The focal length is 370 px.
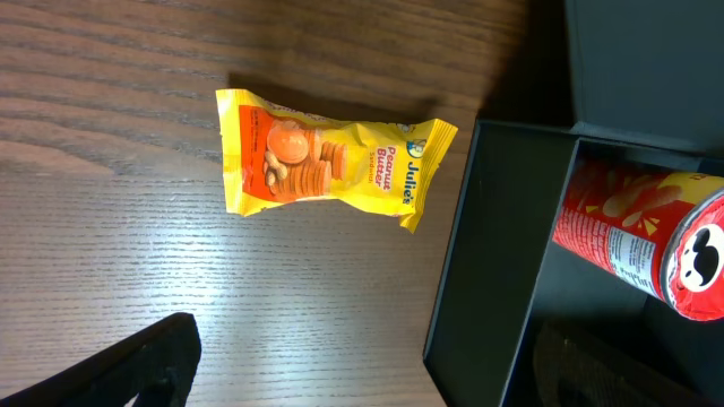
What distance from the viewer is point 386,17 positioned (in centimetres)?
20.2

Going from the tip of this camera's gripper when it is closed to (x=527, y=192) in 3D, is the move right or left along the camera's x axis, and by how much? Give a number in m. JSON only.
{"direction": "right", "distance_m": 0.084}

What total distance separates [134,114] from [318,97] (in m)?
0.095

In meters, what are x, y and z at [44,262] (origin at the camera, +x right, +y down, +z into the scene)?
(-0.172, 0.032, 0.196)

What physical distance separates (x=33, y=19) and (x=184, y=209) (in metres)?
0.108

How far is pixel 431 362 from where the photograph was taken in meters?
0.267

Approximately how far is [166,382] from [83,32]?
174 mm

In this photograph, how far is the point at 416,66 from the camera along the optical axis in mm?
213

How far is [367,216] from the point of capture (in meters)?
0.234

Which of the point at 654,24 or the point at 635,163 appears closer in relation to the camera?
the point at 654,24

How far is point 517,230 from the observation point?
19.1cm

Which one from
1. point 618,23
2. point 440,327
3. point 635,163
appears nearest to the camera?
point 618,23

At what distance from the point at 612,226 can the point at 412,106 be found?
127 mm

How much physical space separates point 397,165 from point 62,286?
0.646ft

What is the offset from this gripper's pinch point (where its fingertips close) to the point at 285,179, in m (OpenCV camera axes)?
(-0.038, -0.046, 0.089)

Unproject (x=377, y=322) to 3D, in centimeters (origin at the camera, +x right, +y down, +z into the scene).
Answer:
(0.9, 8.4, 25.9)

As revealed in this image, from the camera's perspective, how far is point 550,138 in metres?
0.175

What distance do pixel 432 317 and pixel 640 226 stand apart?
0.466 feet

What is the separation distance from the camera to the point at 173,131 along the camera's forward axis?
0.193 meters

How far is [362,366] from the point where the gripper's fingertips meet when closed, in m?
0.192

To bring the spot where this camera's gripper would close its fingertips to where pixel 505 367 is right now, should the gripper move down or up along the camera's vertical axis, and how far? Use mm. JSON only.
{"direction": "down", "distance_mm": 51}

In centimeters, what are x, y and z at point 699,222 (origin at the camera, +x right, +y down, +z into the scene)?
(14.9, 0.8, 16.1)

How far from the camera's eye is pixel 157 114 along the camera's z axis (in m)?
0.189

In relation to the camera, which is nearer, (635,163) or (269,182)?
(269,182)

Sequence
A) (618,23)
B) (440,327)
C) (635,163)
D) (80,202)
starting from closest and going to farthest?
1. (618,23)
2. (80,202)
3. (635,163)
4. (440,327)

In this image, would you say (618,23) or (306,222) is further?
(306,222)

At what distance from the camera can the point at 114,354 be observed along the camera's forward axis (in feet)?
0.226
